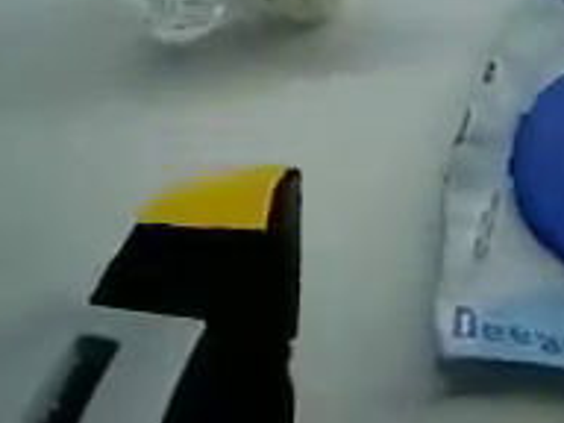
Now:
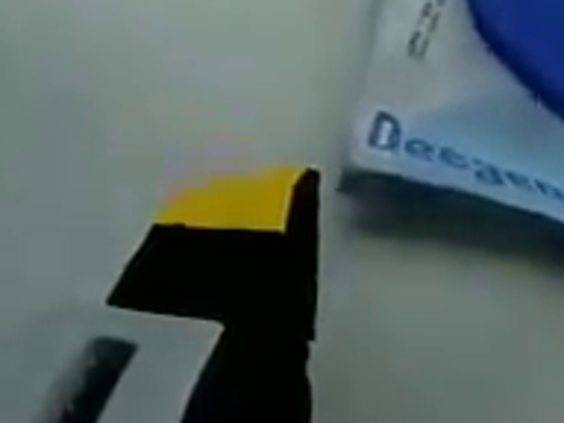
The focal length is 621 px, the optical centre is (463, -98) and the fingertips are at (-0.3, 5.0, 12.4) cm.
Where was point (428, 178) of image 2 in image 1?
[504, 356]
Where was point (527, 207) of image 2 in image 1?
out of view
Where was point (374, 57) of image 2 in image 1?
[446, 263]
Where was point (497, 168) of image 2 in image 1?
[557, 339]
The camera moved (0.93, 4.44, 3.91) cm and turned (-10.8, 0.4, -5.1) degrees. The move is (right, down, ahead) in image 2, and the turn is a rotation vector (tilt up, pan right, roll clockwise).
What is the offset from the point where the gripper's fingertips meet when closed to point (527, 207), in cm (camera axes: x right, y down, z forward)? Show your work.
Match in image 1: out of view, so can't triangulate
Depth ≈ 14.9 cm
Right of the camera ≈ 1.7 cm
Down from the camera ≈ 8.0 cm
Offset = (right, down, depth) − fingertips = (1.7, 8.0, 14.9) − (-0.3, 5.0, 12.4) = (2.0, 3.0, 2.5) cm
Is that point where the fingertips would close? no
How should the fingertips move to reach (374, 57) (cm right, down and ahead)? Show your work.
Match in image 1: (446, 263)
Lens distortion: too large to triangulate
Depth ≈ 18.3 cm
Right of the camera ≈ -2.7 cm
Down from the camera ≈ 4.7 cm
Offset = (right, down, depth) − fingertips = (-2.7, 4.7, 18.3) − (-0.3, 5.0, 12.4) = (-2.4, -0.3, 5.9) cm
Is that point where the fingertips would close? no
